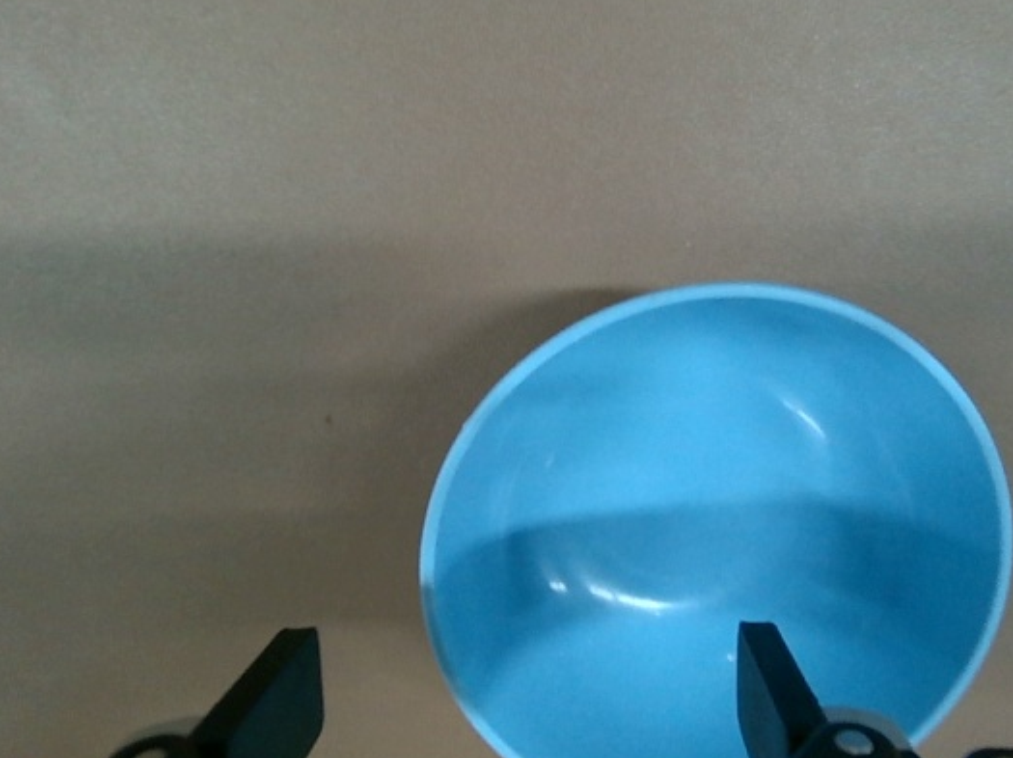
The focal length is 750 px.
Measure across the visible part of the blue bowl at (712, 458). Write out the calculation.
Real size ≈ 13.1 cm
Edge pixels: (435, 645), (991, 440)
Size in the image = √((991 - 435)² + (645 - 440)²) = 593 px
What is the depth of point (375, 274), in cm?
20.4
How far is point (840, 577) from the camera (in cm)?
21.1
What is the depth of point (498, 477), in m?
0.197
